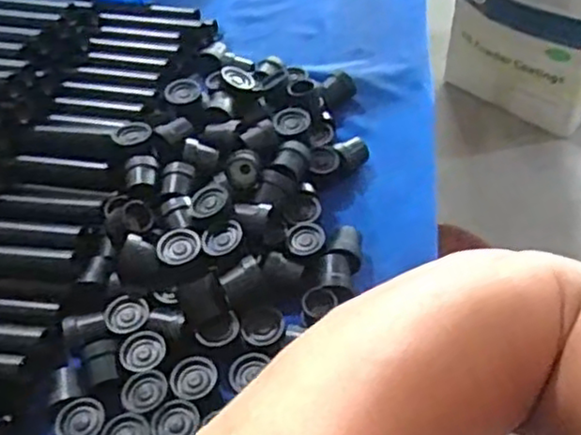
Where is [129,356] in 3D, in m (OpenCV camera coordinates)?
(-0.126, 0.112, 0.555)

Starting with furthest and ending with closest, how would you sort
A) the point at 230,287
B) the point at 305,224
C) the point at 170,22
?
the point at 170,22 → the point at 305,224 → the point at 230,287

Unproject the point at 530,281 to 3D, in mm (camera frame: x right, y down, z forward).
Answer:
(92, 25, 248)

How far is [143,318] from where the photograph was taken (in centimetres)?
58.0

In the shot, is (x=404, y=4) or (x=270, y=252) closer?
(x=270, y=252)

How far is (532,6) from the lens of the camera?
55.35 inches

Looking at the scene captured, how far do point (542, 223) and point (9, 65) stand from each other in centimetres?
114.6

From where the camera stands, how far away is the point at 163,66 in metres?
0.76

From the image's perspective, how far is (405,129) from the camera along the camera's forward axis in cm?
72.4

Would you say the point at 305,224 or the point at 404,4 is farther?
the point at 404,4

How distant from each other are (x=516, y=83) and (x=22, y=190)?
1.24m

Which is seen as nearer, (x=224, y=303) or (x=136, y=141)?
(x=224, y=303)

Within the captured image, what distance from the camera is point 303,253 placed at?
0.60 meters

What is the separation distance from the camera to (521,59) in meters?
1.50

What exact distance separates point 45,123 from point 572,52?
1142mm

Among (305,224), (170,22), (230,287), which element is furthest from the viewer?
(170,22)

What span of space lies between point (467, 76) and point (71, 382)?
1372mm

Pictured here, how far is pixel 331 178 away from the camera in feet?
2.21

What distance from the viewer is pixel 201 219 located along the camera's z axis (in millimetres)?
591

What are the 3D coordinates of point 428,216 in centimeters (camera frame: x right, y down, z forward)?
(13.9, -0.1, 66.2)

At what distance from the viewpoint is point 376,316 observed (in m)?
0.22

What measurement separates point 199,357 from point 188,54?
372 mm

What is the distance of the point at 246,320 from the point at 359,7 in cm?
48.2
